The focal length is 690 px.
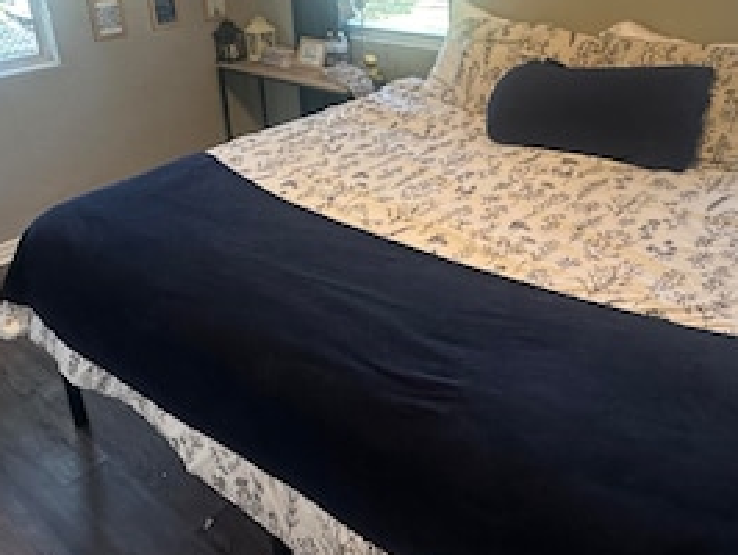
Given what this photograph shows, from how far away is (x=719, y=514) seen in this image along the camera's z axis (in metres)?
0.96

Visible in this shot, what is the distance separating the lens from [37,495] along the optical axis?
2.07 meters

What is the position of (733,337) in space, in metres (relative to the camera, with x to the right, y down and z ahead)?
(0.68, 0.10, 1.26)

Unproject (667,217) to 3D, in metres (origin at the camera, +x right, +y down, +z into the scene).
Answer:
(0.77, -0.16, 1.70)

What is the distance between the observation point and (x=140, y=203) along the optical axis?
1938 millimetres

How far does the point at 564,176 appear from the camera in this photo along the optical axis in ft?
6.47

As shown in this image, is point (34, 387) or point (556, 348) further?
point (34, 387)

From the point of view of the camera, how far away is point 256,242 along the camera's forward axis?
1724 mm

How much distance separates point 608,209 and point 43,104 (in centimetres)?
261

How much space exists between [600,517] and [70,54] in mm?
3074

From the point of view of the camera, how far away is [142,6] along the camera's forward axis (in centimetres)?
333

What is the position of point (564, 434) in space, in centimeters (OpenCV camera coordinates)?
(31, 22, 111)

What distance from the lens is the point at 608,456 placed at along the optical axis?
1.06 metres

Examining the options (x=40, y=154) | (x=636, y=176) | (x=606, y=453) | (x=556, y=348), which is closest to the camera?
(x=606, y=453)

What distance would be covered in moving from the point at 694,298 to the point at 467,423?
1.95 ft

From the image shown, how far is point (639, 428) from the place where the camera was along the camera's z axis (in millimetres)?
1095

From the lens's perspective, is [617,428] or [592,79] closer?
[617,428]

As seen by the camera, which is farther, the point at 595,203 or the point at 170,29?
the point at 170,29

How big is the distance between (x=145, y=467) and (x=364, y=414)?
1081mm

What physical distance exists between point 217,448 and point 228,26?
269 cm

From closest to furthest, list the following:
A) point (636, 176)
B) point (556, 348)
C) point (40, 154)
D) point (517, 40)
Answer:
point (556, 348), point (636, 176), point (517, 40), point (40, 154)

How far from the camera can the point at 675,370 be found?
47.0 inches

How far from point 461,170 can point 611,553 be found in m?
1.29
